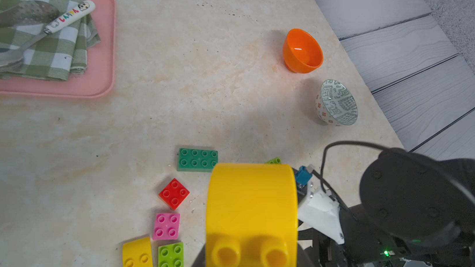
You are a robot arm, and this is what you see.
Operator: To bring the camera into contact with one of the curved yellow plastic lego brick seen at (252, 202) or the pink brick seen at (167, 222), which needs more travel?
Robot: The pink brick.
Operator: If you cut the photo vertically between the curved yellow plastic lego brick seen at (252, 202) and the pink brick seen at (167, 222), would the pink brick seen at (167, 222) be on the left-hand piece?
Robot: Yes.
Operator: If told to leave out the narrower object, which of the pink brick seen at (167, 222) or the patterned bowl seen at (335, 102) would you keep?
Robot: The patterned bowl.
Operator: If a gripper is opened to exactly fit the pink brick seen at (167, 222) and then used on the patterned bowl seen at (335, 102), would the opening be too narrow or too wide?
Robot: Too narrow.
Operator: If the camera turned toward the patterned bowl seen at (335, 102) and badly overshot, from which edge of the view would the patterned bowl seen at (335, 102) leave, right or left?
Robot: Left.
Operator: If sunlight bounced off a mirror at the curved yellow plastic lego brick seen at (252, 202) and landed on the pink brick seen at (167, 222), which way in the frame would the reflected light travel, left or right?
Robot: Left.
